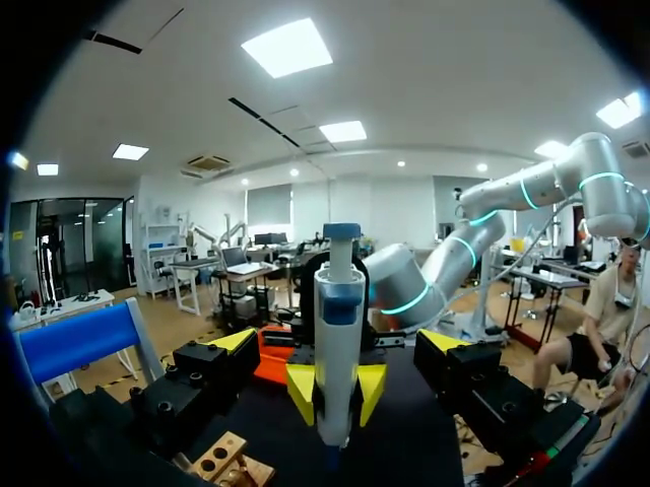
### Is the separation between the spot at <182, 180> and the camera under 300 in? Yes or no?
Yes

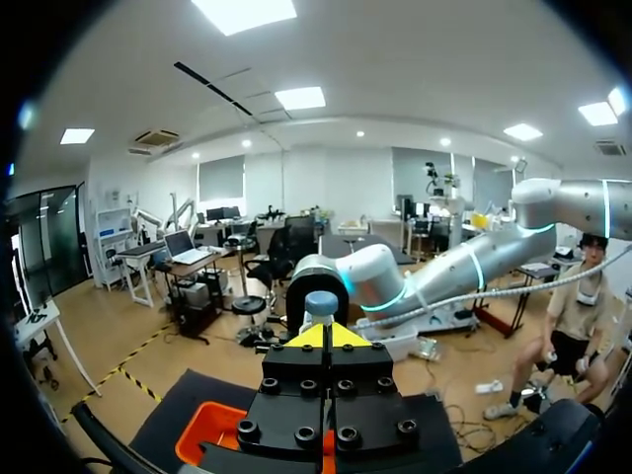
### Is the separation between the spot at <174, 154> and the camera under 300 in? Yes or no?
Yes

